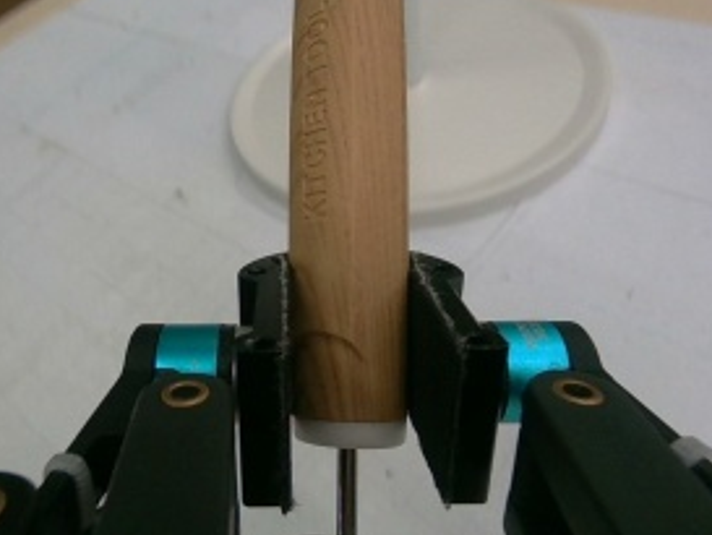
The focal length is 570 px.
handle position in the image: (350, 204)
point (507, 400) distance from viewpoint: 8.1 centimetres
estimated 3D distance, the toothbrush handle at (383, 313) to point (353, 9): not in this picture
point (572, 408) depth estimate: 6.9 centimetres
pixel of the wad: not in frame
